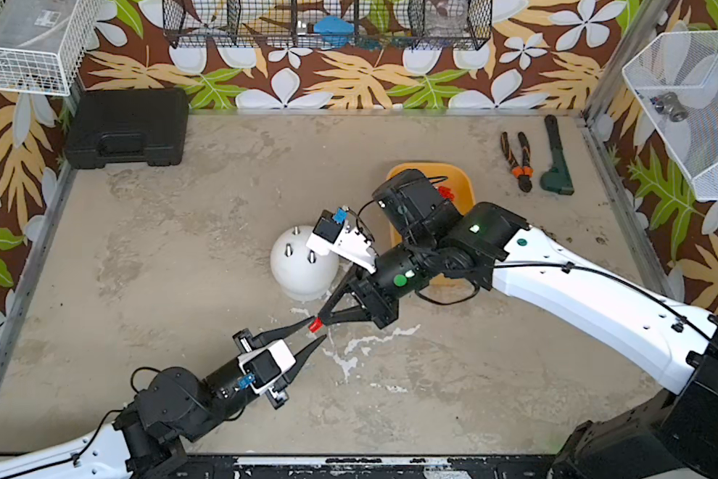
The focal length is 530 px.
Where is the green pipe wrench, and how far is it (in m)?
(558, 178), 1.102 m
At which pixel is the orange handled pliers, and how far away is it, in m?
(523, 173), 1.107 m
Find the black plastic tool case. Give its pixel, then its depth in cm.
(133, 126), 120.6 cm
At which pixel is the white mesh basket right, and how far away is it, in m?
(695, 86), 0.916 m
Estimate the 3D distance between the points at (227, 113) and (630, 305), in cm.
97.0
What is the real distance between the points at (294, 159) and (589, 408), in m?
0.698
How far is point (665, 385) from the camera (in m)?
0.456
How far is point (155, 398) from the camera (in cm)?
57.7
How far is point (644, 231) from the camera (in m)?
1.091
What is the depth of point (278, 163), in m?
1.142
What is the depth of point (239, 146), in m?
1.174
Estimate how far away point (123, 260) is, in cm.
99.0
